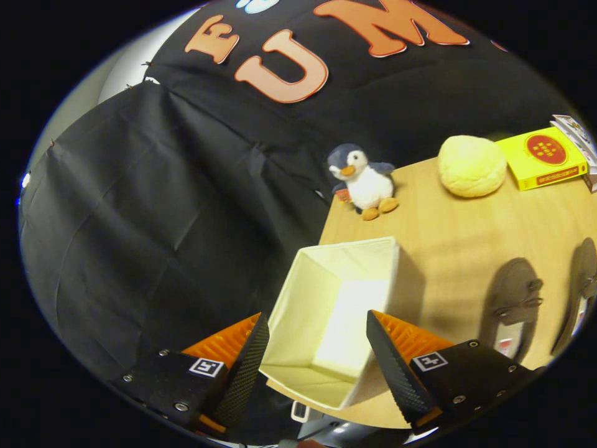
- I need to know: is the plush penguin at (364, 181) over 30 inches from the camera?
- nope
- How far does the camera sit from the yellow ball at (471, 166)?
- roughly 10.2 inches
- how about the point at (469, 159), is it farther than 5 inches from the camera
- yep
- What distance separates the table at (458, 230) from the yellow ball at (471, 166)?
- roughly 5.8 inches
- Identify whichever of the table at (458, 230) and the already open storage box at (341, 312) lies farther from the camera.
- the already open storage box
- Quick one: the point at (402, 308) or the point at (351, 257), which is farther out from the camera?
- the point at (351, 257)
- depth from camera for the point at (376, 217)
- roughly 20.1 inches
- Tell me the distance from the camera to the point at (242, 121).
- roughly 30.0 inches
